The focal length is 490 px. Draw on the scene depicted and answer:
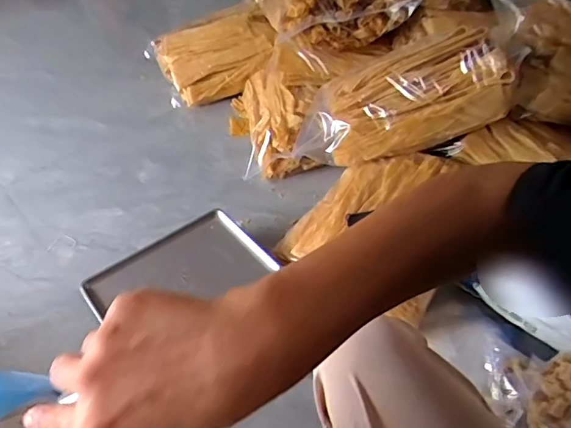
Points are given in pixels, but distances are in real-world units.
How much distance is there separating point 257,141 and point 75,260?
52.2 cm

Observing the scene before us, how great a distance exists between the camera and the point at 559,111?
1040mm

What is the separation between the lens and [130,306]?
242 mm

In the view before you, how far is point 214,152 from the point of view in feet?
4.48

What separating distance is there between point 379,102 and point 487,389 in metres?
0.59

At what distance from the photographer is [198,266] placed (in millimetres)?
986

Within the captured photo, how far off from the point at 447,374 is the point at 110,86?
1.49 metres

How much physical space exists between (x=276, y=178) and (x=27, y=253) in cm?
62.3

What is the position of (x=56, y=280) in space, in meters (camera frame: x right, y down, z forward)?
(-0.500, 0.146, 1.060)

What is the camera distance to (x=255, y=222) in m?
1.22

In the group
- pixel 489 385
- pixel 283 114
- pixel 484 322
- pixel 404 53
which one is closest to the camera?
pixel 489 385

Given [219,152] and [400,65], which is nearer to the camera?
[400,65]

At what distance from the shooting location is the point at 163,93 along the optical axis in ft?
5.05

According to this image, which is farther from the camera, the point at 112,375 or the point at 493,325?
the point at 493,325

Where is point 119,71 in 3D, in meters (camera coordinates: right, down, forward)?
(-0.581, -0.500, 1.705)

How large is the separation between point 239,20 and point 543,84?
0.94 meters

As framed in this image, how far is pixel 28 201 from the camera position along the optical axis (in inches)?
49.28

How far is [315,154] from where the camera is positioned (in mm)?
1098

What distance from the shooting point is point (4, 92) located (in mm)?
1584

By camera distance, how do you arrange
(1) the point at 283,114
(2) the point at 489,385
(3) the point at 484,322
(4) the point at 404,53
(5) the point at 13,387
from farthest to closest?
(1) the point at 283,114
(4) the point at 404,53
(3) the point at 484,322
(2) the point at 489,385
(5) the point at 13,387

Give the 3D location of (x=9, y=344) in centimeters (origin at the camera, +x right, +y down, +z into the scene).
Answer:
(-52.2, 24.8, 91.9)

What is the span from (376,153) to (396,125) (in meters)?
0.08
